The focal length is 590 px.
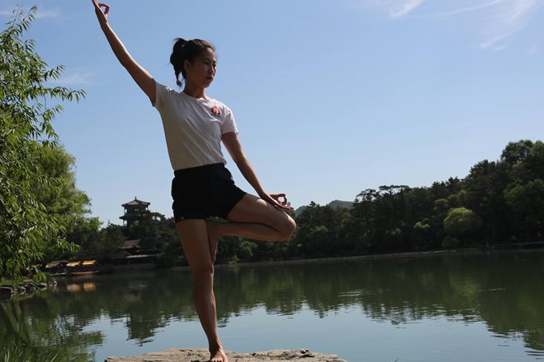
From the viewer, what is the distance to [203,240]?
309 cm

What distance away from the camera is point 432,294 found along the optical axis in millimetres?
17870

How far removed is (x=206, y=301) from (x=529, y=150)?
147ft

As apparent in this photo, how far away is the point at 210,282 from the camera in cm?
317

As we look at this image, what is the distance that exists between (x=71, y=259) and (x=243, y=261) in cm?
1531

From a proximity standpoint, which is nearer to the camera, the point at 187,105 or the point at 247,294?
the point at 187,105

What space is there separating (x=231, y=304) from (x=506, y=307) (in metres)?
8.83

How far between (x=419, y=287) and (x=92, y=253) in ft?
127

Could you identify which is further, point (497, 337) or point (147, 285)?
point (147, 285)

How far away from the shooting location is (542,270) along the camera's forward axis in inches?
858

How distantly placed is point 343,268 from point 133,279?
15192 mm

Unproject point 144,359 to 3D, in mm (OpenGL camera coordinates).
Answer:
(-776, -1085, -3621)

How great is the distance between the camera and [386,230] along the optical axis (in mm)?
46045

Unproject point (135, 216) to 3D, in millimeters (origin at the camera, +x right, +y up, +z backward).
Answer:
(-15073, -3891, -64860)

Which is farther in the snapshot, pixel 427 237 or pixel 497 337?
pixel 427 237

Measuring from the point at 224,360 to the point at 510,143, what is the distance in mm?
46317

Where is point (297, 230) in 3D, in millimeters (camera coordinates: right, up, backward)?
(2014, -3864, -45789)

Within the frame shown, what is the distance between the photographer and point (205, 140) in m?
3.10

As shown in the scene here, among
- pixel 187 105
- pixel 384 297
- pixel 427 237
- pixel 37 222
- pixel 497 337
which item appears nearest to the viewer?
pixel 187 105

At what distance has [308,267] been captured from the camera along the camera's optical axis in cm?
3948

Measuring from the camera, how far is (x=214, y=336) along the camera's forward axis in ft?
10.4

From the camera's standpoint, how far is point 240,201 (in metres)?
3.11

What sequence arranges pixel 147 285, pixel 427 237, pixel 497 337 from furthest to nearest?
pixel 427 237 > pixel 147 285 > pixel 497 337
